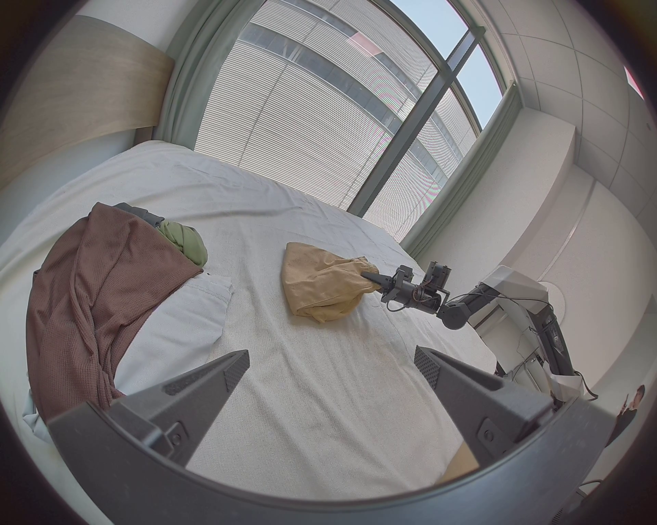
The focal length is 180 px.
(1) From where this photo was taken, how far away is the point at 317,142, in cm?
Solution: 112.0 cm
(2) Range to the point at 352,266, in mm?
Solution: 446 mm
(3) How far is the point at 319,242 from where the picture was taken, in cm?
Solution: 67.0 cm
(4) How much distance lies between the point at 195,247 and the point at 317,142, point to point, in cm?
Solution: 118.9 cm
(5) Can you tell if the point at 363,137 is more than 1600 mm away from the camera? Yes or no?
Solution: no
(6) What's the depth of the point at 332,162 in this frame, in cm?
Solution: 126.3 cm
